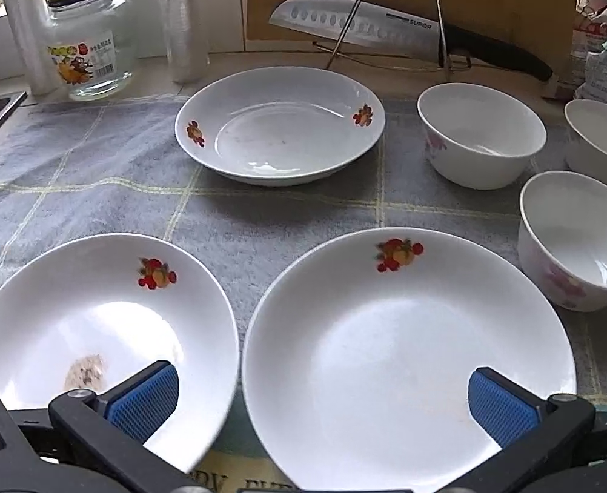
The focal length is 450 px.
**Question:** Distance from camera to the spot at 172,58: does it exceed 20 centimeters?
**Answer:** Yes

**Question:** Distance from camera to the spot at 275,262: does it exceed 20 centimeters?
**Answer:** Yes

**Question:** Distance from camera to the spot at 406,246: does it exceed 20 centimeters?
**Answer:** Yes

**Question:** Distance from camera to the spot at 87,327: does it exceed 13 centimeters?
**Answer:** Yes

